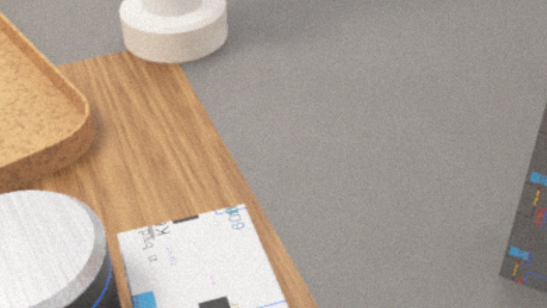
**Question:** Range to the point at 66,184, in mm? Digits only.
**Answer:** 481

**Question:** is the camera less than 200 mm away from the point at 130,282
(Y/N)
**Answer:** N

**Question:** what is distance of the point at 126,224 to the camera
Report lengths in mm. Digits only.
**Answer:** 452

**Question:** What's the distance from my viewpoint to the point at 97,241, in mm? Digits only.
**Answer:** 294

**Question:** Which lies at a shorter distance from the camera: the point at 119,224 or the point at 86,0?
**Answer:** point at 119,224

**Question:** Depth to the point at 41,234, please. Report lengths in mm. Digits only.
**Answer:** 295

